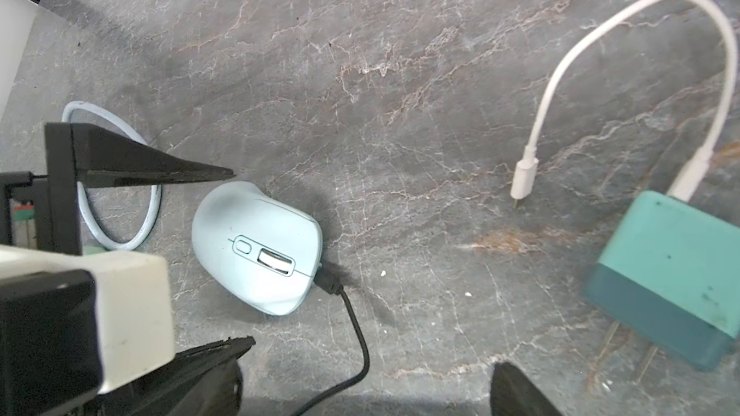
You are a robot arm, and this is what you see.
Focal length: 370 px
Prompt: To get the teal adapter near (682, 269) sharp after focusing on the wireless mouse, would the focus have to move closer in?
Response: yes

Prompt: A speaker who always confuses left and right asks for 'the left one' of the teal adapter and the wireless mouse in this picture. Which do they actually want, the teal adapter or the wireless mouse?
Response: the teal adapter

Prompt: Which horizontal direction in the image must a gripper holding the wireless mouse go to deliver it to the teal adapter, left or right?
Response: right

Prompt: If depth is the z coordinate along the optical axis, pointing away from the lens, is the depth of the teal adapter lower than that of the wireless mouse?
Response: yes

